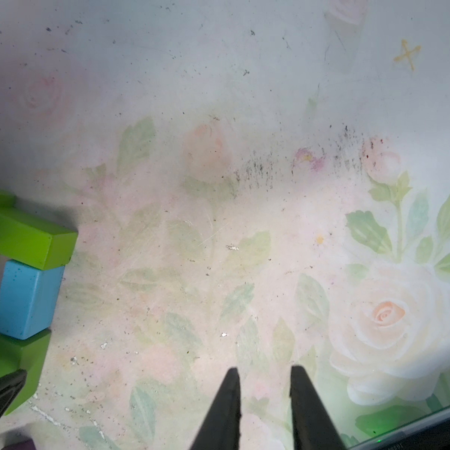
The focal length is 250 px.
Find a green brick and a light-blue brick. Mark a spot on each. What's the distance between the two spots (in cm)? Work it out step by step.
Green brick: at (13, 233), depth: about 20.5 cm
Light-blue brick: at (30, 286), depth: about 21.0 cm
Offset across the image: about 4.2 cm
Depth offset = 21.0 - 20.5 = 0.5 cm
Straight-line distance = sqrt(offset across the image^2 + depth offset^2) = sqrt(4.2^2 + 0.5^2) = 4.2 cm
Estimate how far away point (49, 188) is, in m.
0.232
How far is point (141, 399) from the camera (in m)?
0.248
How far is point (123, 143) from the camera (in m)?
0.230
